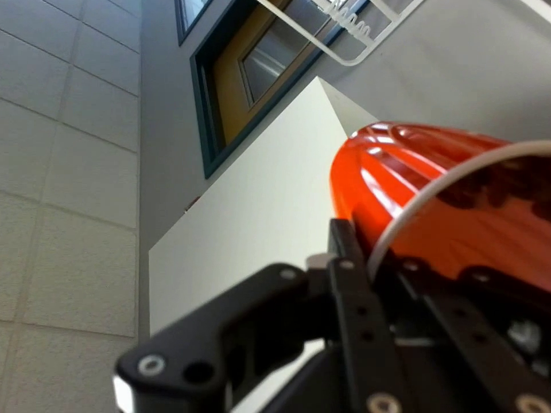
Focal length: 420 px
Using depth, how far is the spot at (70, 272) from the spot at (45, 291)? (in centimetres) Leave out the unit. 12.2
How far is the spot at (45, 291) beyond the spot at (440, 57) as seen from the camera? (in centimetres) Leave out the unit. 31.3
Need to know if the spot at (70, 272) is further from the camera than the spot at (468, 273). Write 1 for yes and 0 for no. 1
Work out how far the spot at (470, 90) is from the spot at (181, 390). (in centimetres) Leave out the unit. 105.9
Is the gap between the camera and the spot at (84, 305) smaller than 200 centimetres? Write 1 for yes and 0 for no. 1
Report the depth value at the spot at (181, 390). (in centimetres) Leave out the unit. 8.4
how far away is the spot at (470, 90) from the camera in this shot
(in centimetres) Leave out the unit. 98.3
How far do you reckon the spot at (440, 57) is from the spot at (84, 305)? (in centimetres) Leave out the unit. 136.9
